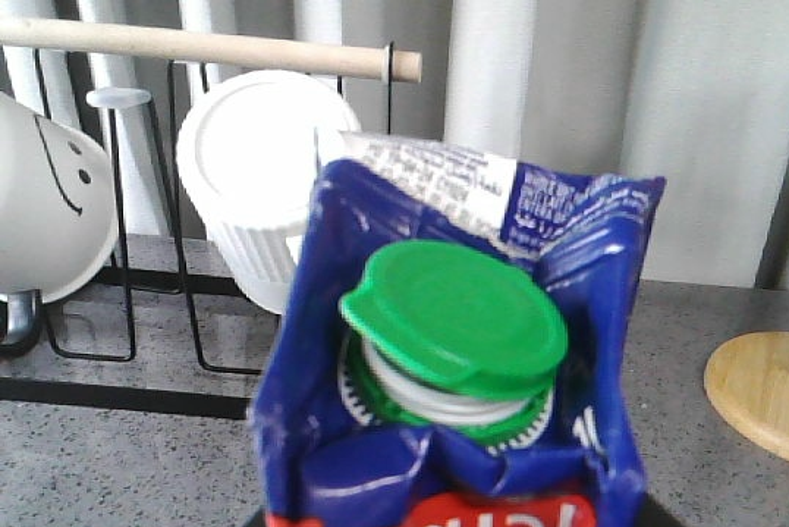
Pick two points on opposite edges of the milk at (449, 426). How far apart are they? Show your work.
Physical size ~ 4.3 cm
Edges: (251, 414), (633, 438)
Size in pixels = sqrt((633 - 251)**2 + (438 - 414)**2) = 383 px
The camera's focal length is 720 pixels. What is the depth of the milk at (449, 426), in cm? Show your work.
Distance = focal length * physical size / size in pixels = 720 * 4.3 / 383 = 8.1 cm
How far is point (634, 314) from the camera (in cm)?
50.1
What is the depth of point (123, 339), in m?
0.425
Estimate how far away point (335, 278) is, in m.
0.089
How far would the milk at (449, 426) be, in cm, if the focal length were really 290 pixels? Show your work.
Distance = focal length * physical size / size in pixels = 290 * 4.3 / 383 = 3.3 cm
